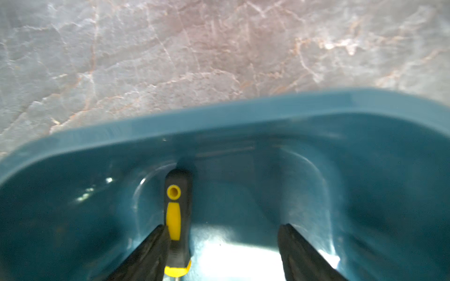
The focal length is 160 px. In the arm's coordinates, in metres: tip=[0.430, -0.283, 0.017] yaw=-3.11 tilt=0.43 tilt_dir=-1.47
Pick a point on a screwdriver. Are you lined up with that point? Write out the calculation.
Screwdriver: at (178, 178)
Going straight down, the gripper lands at: (223, 225)
Error right in the image ≈ -0.025 m
Error up in the image ≈ 0.031 m
Image right, in the arm's axes = (cos(yaw), sin(yaw)) = (cos(-3.11), sin(-3.11)) = (-1.000, -0.032)
Image up, in the arm's axes = (-sin(yaw), cos(yaw)) = (0.032, -1.000)
Move = error right × image right + error up × image up = -0.025 × (-1.000, -0.032) + 0.031 × (0.032, -1.000) = (0.026, -0.030) m
New position = tip + move = (0.430, -0.283) + (0.026, -0.030) = (0.456, -0.313) m
Length of the move = √(0.026² + (-0.030)²) = 0.040 m
Lined up (within 0.02 m)? 0.040 ≥ 0.02, so no
